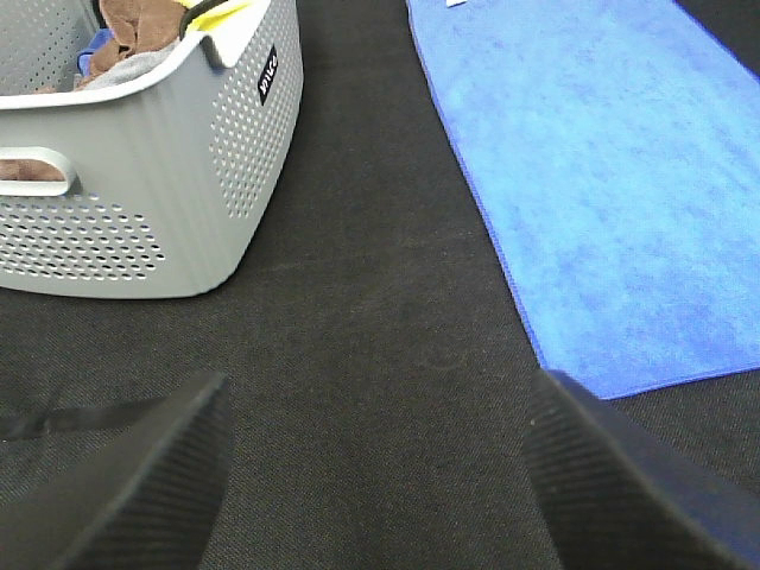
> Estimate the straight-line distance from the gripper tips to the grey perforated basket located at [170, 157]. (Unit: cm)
29.0 centimetres.
